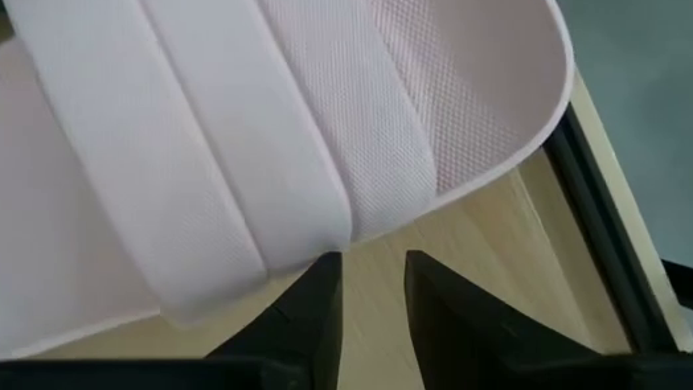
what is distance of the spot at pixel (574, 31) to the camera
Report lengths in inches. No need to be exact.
46 inches.
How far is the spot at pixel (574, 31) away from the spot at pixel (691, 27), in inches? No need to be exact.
12 inches.
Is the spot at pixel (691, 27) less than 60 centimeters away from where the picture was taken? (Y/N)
N.
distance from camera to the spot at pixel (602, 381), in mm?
40 millimeters.
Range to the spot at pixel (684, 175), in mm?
1211 millimeters.
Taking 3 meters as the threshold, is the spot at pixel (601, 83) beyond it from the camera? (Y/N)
N.
